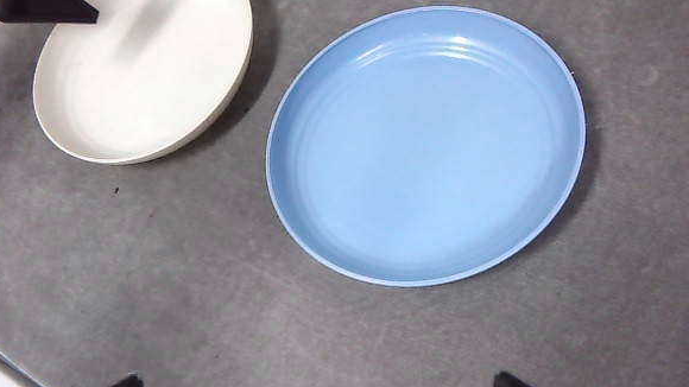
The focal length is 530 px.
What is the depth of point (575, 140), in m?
0.314
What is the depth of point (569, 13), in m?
0.365
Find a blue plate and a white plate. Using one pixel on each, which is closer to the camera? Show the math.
Blue plate: at (429, 137), depth ≈ 36.1 cm
White plate: at (131, 86), depth ≈ 45.2 cm
Comparison: 36.1 < 45.2
Closer to the camera: blue plate
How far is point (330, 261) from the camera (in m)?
0.337
